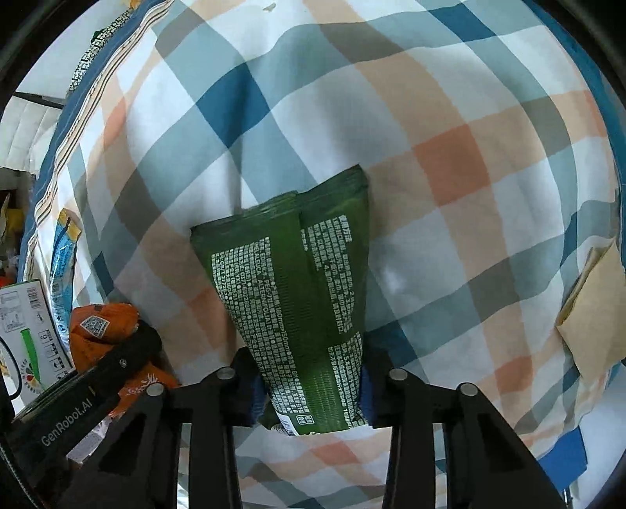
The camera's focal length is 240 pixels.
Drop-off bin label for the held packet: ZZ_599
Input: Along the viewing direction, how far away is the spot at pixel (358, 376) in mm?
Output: 85
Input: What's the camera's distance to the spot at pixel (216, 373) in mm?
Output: 78
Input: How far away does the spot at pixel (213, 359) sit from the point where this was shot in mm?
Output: 108
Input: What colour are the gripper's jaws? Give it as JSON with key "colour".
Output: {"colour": "black"}
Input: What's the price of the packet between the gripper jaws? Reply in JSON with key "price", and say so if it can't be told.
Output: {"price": "can't tell from the photo"}
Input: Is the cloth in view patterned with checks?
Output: Yes, the cloth has a checked pattern.
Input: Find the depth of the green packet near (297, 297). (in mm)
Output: 79
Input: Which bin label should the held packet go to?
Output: Bin ZZ_599
